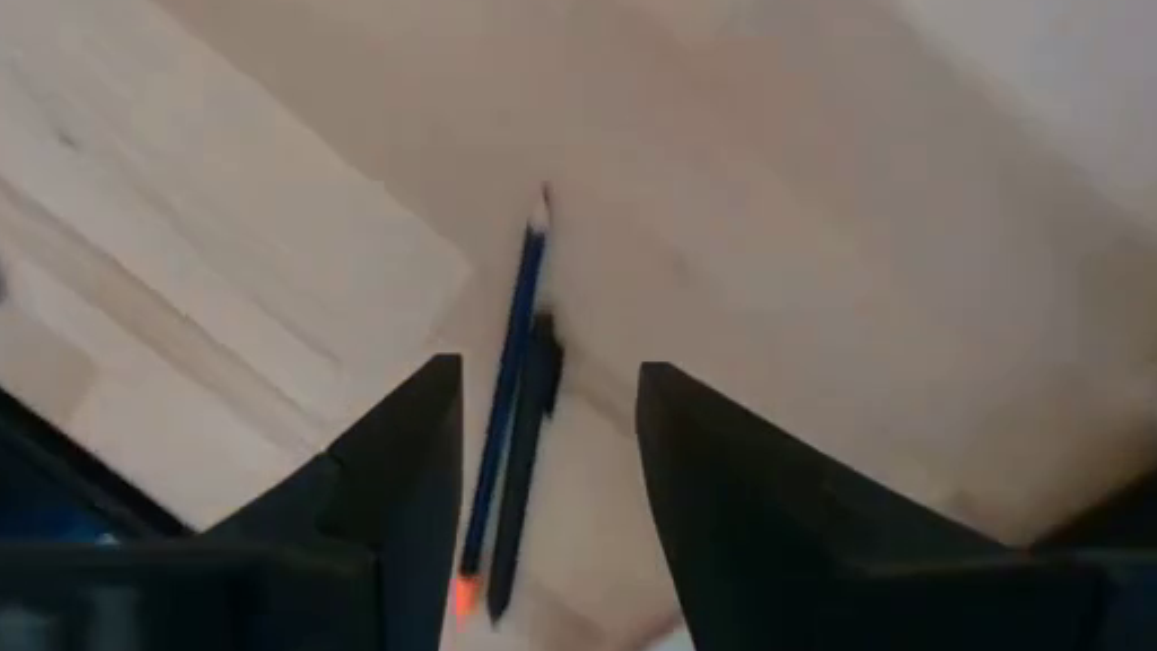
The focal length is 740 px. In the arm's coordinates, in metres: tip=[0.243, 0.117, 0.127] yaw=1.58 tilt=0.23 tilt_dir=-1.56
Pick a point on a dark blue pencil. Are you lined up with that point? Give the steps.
Dark blue pencil: pixel (534, 238)
Going straight down, the gripper lands at: (623, 167)
Error right in the picture ≈ -0.027 m
Error up in the picture ≈ -0.026 m
Picture right, in the arm's axes = (cos(yaw), sin(yaw)) = (cos(1.58), sin(1.58)) = (-0.009, 1.000)
Picture up, in the arm's axes = (-sin(yaw), cos(yaw)) = (-1.000, -0.009)
Move = error right × picture right + error up × picture up = -0.027 × (-0.009, 1.000) + (-0.026) × (-1.000, -0.009) = (0.026, -0.027) m
Target = tip + move = (0.243, 0.117) + (0.026, -0.027) = (0.269, 0.090) m
Distance to move = √(0.026² + (-0.027)²) = 0.037 m
Lined up (within 0.02 m)? 0.037 ≥ 0.02, so no
